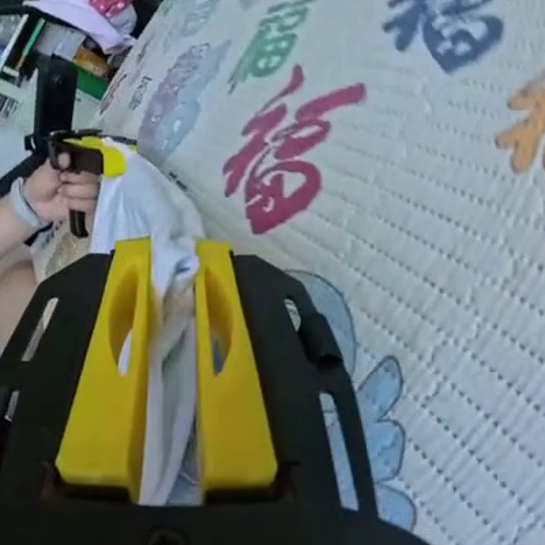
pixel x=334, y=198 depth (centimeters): 21.2
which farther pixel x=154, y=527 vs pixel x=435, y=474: pixel x=435, y=474
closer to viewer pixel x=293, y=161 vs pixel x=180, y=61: pixel x=293, y=161
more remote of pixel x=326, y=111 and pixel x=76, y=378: pixel x=326, y=111
